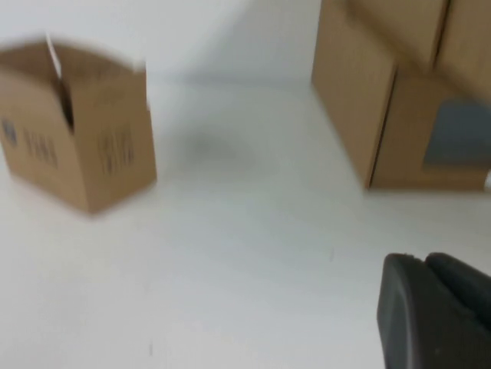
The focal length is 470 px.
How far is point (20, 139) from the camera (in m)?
0.425
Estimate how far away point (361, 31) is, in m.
0.502
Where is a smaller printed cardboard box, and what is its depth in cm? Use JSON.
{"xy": [84, 131], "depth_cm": 37.9}
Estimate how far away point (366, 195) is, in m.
0.484
